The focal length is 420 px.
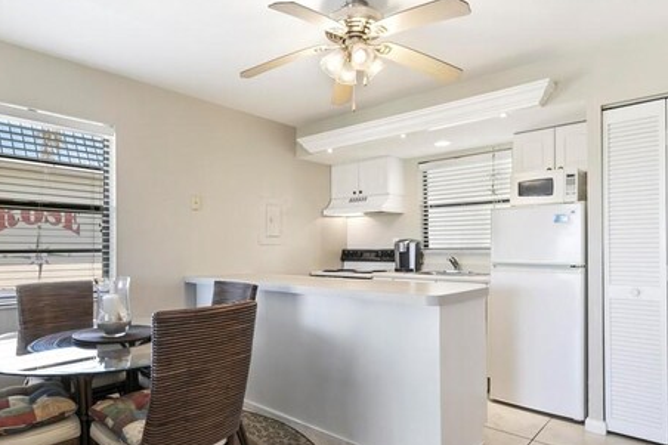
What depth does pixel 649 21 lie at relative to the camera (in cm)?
275

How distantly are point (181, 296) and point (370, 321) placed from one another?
1.89 m

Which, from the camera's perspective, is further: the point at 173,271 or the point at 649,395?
the point at 173,271

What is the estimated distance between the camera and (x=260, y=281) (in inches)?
120

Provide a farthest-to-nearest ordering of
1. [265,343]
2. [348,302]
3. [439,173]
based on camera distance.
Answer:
[439,173] > [265,343] > [348,302]

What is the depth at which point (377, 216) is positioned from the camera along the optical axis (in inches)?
203

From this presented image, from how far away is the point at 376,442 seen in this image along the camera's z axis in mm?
2459

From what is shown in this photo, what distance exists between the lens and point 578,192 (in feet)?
10.5

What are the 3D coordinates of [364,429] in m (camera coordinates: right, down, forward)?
(0.17, 1.24, 2.52)

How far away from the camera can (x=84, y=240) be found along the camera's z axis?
2986 millimetres

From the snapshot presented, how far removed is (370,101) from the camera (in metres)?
4.02

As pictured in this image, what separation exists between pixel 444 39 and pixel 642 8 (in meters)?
1.05

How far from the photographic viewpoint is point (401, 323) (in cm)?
238

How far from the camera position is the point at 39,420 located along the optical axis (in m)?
1.55

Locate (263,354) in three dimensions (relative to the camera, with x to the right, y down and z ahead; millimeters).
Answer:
(-539, 992, 3105)

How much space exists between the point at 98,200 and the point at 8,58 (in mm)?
1081

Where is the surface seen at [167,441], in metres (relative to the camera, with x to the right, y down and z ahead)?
(-0.59, 0.78, 1.42)

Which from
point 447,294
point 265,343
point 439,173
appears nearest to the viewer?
point 447,294

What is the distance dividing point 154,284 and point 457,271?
291 cm

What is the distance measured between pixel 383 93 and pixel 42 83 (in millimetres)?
2676

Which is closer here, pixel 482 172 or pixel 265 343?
pixel 265 343

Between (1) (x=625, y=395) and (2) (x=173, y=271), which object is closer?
(1) (x=625, y=395)

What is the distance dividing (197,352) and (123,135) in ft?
8.06
